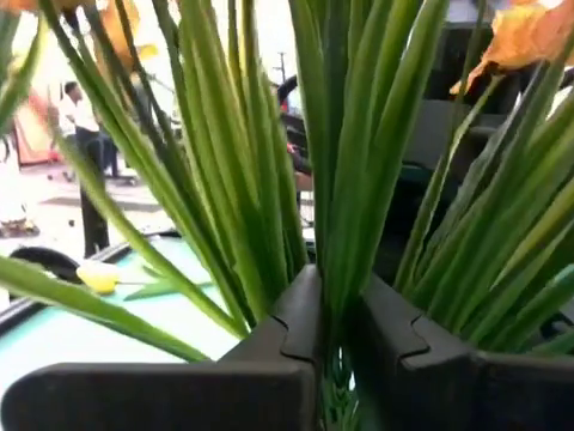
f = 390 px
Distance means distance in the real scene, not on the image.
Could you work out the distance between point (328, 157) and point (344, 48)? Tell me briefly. The distance of point (328, 157) from point (344, 48) is about 1.0 in.
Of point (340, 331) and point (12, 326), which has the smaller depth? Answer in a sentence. In this photo, of point (340, 331) and point (12, 326), the one closer to the camera is point (340, 331).
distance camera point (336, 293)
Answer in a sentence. Seen from the camera, point (336, 293) lies at a depth of 3.5 in.
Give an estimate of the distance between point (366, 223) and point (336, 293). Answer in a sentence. The direct distance between point (366, 223) and point (336, 293) works out to 0.7 in.
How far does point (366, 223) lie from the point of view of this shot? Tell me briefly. In camera coordinates, point (366, 223) has a depth of 3.7 in.
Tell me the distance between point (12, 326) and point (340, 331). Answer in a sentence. The real-world distance between point (12, 326) and point (340, 331) is approximately 15.3 in.
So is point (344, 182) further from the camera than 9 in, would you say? No
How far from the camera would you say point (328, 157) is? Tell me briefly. From the lens, point (328, 157) is about 3.7 in away.
